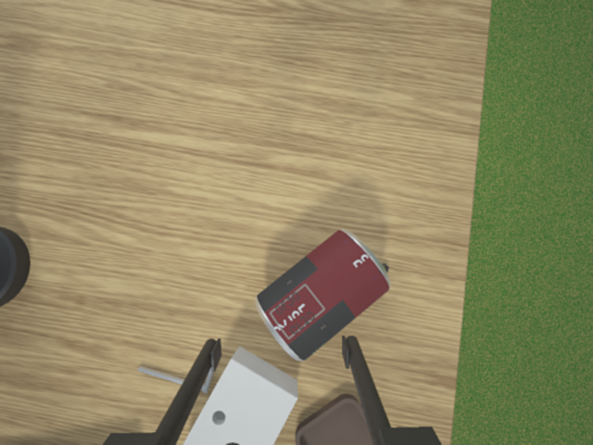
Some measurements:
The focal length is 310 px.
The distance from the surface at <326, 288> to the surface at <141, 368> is 0.214m.
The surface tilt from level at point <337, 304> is 18°.
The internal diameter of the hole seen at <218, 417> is 0.012m.
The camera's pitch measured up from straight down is 8°.
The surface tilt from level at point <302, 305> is 10°.
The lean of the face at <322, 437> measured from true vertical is 90°.
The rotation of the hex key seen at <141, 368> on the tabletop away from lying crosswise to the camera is 16°.
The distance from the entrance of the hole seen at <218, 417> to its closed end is 0.009m.
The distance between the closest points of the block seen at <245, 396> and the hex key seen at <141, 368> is 0.005m.
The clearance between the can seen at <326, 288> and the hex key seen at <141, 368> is 0.077m.
